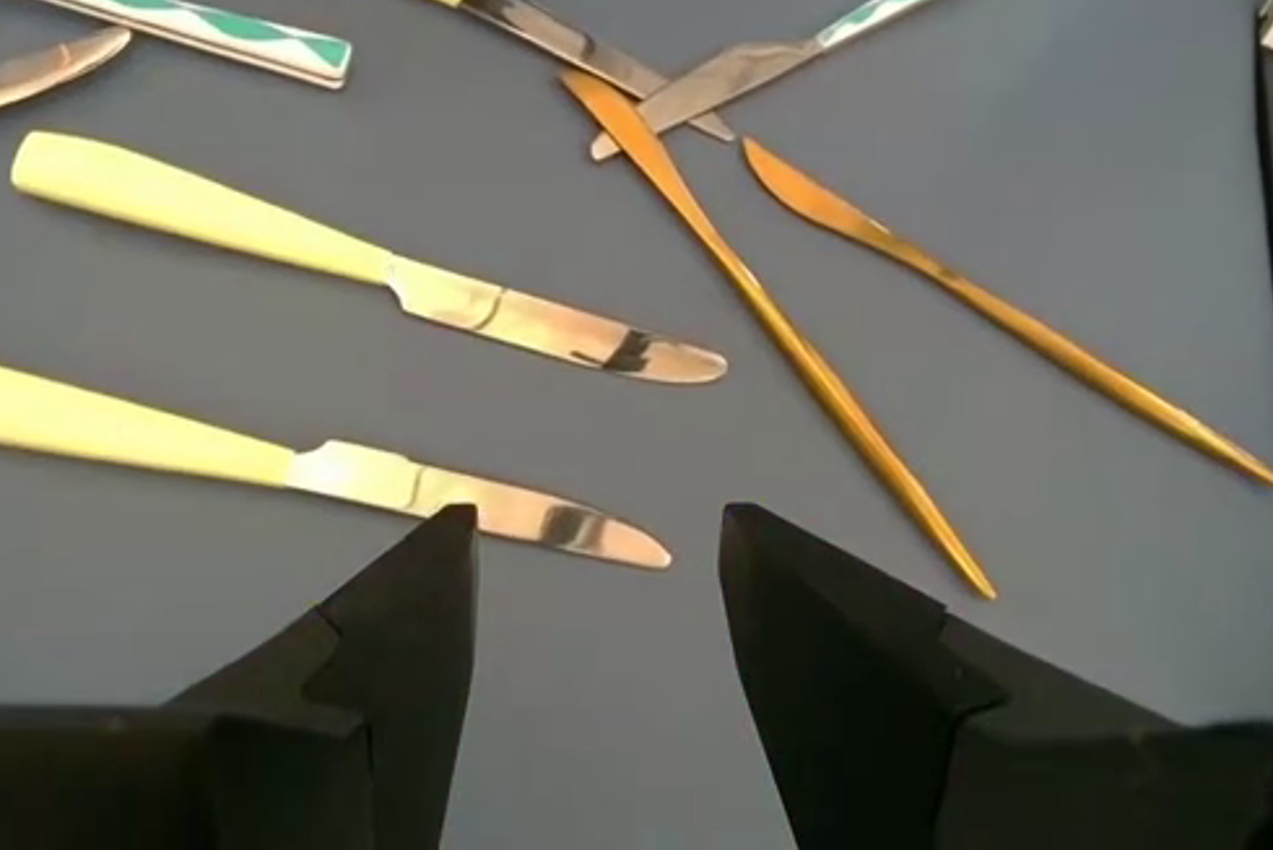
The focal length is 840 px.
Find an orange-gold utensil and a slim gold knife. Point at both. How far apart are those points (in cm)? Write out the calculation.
Orange-gold utensil: at (606, 105), depth ≈ 29.0 cm
Slim gold knife: at (804, 196), depth ≈ 29.4 cm
Gap in the image plane ≈ 7.6 cm
Depth gap = 29.4 − 29.0 = 0.4 cm
Total distance = √(gap in the image plane² + depth gap²) = √(7.6² + 0.4²) = 7.6 cm
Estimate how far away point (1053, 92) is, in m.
0.34
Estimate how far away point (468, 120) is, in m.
0.28
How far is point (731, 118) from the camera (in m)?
0.30
